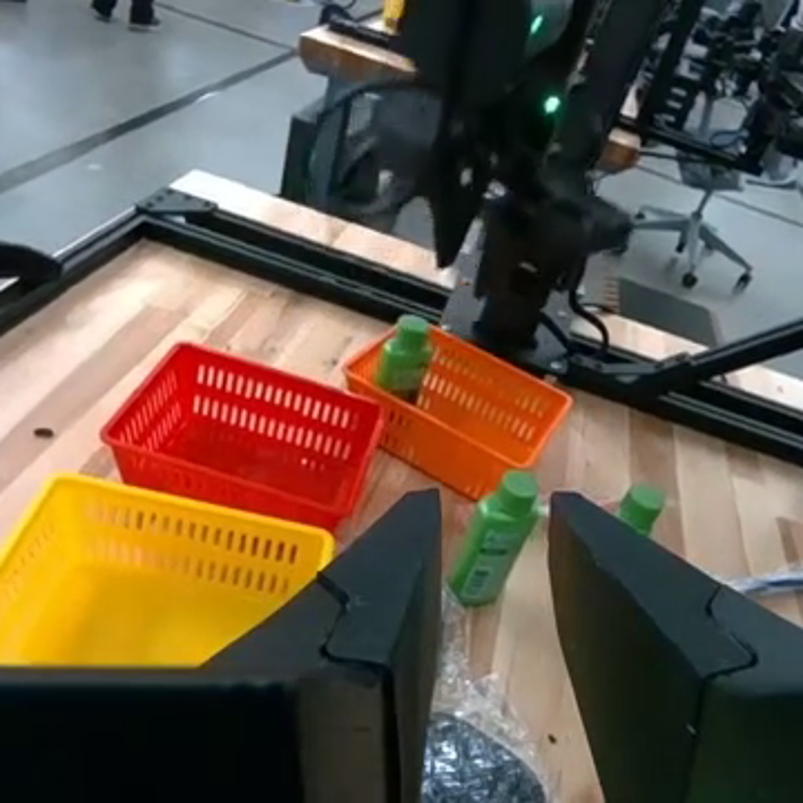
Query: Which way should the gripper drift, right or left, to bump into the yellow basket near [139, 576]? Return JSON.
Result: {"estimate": "left"}
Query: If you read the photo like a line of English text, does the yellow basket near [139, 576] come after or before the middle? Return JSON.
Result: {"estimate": "before"}
